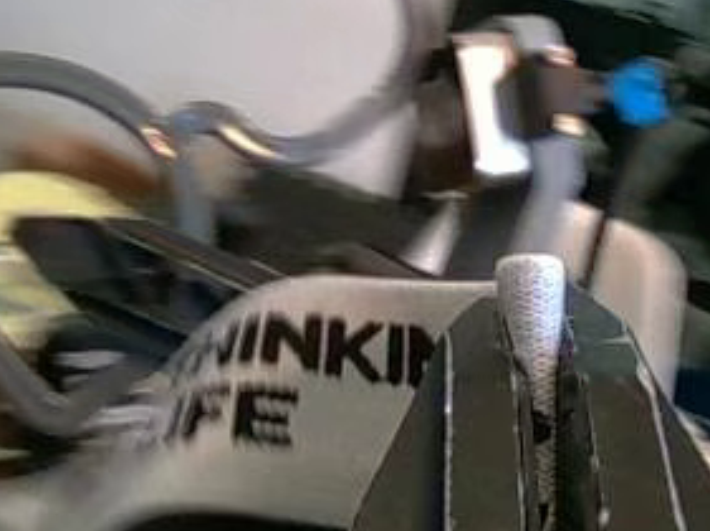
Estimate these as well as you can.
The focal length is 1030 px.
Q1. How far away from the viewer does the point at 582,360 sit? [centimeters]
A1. 8.9 cm.

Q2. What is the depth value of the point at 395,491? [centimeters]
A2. 7.9 cm.

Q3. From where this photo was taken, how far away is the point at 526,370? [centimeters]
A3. 9.3 cm.

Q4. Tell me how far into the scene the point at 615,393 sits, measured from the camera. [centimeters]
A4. 8.4 cm.

